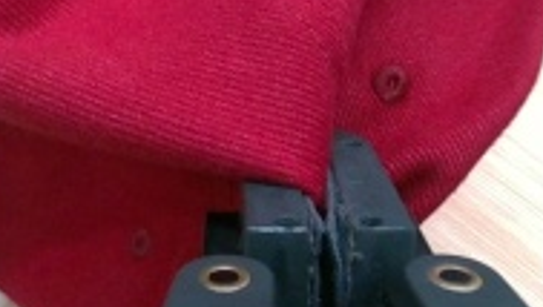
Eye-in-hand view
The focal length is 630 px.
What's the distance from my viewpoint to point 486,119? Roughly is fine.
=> About 12cm.
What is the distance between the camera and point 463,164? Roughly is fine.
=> About 12cm.
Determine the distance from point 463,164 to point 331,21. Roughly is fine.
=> About 4cm.
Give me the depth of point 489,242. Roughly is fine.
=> About 28cm.
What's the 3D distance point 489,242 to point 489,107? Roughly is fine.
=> About 18cm.
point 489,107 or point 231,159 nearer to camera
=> Point 231,159.
